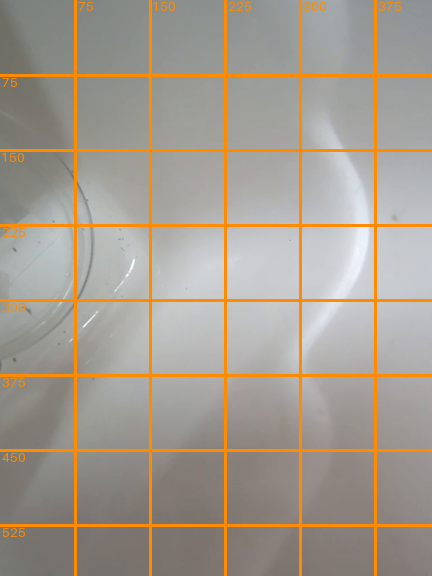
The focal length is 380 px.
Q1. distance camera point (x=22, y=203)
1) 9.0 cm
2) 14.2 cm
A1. 2

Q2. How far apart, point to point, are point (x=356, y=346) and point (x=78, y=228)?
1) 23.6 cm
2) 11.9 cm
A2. 2

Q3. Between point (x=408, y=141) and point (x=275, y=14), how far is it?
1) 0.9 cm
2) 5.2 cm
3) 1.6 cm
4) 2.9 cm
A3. 4

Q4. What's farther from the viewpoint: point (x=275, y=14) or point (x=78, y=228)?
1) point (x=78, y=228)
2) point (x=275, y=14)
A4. 1

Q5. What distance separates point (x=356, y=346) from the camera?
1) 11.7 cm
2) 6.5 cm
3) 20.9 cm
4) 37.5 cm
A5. 2

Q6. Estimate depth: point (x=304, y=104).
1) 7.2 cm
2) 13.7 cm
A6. 1

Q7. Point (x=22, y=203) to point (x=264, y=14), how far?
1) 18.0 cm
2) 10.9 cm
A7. 2

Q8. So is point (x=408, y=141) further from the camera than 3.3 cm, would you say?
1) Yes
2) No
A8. 1

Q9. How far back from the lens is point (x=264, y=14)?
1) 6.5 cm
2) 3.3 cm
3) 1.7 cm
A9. 1

